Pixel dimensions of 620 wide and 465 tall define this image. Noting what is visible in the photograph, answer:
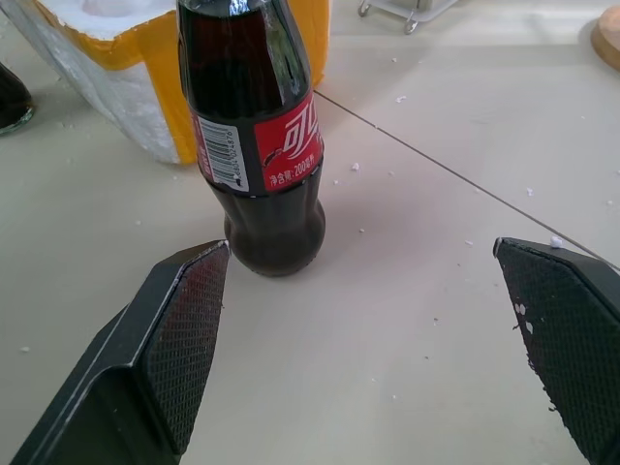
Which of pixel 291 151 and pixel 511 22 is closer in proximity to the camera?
pixel 291 151

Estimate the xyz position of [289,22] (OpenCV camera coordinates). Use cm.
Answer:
(-0.6, -7.3, 13.2)

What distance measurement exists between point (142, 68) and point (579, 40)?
15.98 inches

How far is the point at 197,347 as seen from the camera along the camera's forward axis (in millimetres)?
77

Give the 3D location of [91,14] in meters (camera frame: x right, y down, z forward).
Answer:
(-0.116, -0.118, 0.204)

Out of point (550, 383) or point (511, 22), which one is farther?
point (511, 22)

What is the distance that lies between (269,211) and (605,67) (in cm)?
35.9

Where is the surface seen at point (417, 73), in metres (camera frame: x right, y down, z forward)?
(0.100, -0.143, 0.342)

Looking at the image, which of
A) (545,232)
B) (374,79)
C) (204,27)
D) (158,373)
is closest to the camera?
(158,373)

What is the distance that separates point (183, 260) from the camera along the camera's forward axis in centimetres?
7.9

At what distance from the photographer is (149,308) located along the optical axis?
0.066 m

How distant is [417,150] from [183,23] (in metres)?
0.204

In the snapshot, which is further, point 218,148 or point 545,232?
point 545,232

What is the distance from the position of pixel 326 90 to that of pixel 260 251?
0.184 metres

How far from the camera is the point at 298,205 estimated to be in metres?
0.182

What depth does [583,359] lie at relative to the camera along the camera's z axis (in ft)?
0.223

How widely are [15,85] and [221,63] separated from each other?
0.905 ft

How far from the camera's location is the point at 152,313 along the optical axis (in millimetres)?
65

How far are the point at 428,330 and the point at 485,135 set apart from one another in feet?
0.575

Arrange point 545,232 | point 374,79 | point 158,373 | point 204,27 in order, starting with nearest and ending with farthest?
1. point 158,373
2. point 204,27
3. point 545,232
4. point 374,79

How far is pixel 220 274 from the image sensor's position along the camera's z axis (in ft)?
0.306

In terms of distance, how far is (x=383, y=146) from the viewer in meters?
0.289

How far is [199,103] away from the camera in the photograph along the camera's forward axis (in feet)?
0.454
